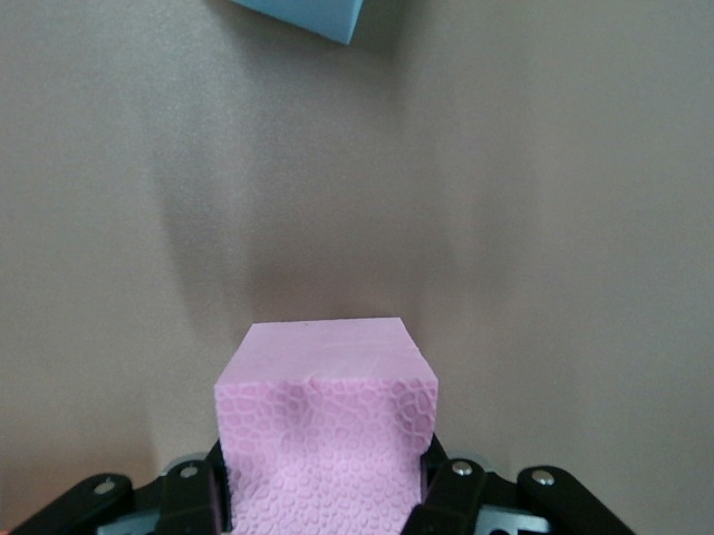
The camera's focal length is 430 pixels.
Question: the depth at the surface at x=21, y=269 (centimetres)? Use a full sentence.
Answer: The distance from the camera to the surface at x=21, y=269 is 16.3 centimetres.

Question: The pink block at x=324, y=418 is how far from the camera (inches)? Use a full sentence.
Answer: The pink block at x=324, y=418 appears at a camera distance of 4.7 inches.

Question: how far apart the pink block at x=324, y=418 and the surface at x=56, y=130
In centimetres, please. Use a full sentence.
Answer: The Euclidean distance from the pink block at x=324, y=418 to the surface at x=56, y=130 measures 14.1 centimetres.

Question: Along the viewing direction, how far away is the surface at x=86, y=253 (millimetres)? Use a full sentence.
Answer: From where the picture was taken, the surface at x=86, y=253 is about 164 millimetres away.

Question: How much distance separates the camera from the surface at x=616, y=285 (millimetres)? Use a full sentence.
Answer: Relative to the camera, the surface at x=616, y=285 sits at a depth of 187 millimetres.

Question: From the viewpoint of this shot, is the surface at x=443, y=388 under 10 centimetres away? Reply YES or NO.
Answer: NO

